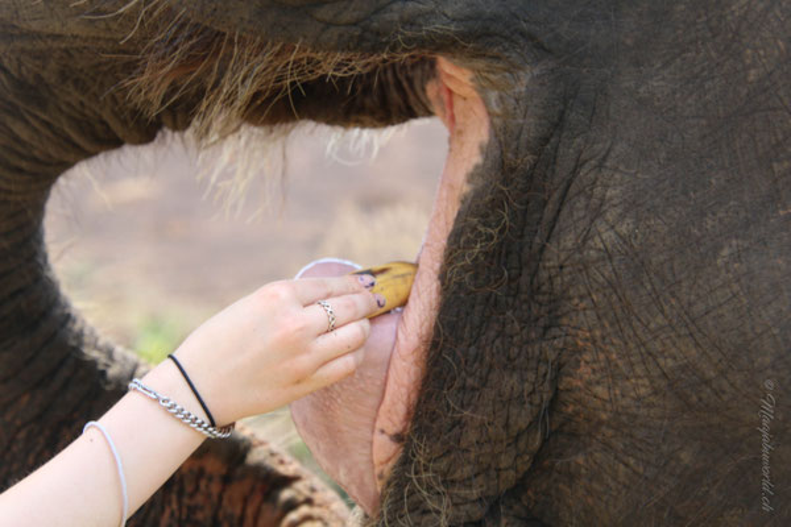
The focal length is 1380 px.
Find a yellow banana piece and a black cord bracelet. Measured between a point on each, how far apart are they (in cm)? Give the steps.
Yellow banana piece: at (390, 283), depth ~ 88.4 cm
Black cord bracelet: at (193, 389), depth ~ 81.7 cm
Difference in the image plane ~ 13.2 cm
Depth difference = 88.4 - 81.7 = 6.7 cm
Total distance = sqrt(difference in the image plane**2 + depth difference**2) = sqrt(13.2**2 + 6.7**2) = 14.8 cm
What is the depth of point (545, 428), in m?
0.854
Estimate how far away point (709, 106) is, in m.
0.793
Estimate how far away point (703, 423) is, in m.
0.815
